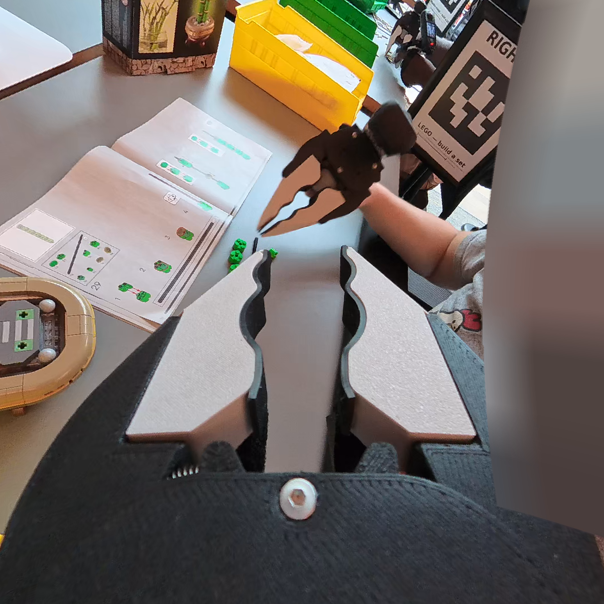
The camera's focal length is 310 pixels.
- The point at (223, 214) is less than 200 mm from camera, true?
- Nope
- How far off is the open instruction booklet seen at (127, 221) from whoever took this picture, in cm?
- About 36.1 cm
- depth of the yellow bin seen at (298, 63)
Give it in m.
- About 0.578 m
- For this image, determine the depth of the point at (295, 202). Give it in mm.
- About 512 mm
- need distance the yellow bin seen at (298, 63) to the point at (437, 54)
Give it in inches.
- About 26.3 in
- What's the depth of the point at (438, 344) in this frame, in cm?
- About 8.4 cm
